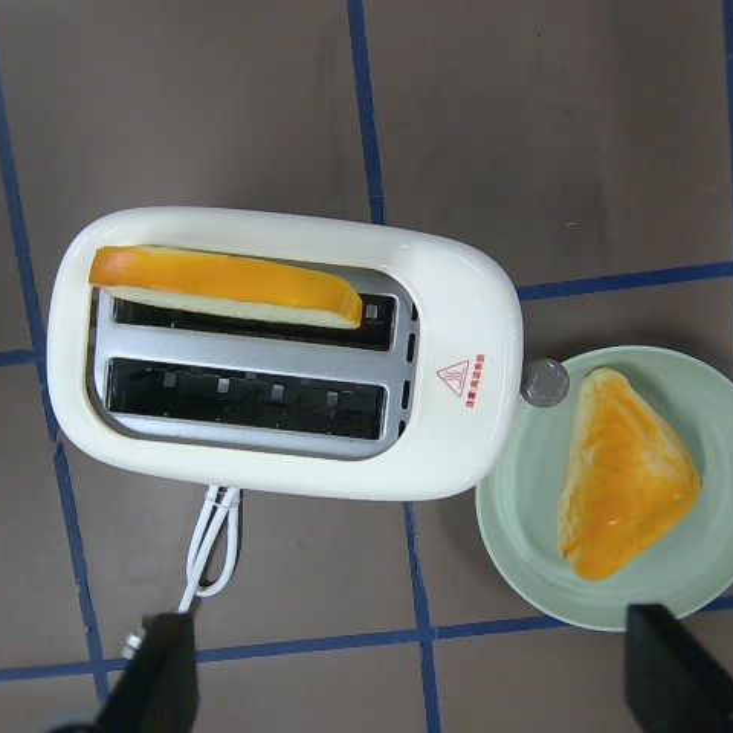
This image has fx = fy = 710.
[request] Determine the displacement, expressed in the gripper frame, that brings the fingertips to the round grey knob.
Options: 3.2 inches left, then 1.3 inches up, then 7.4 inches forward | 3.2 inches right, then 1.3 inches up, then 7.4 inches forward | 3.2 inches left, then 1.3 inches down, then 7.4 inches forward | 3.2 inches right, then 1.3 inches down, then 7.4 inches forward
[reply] 3.2 inches right, then 1.3 inches up, then 7.4 inches forward
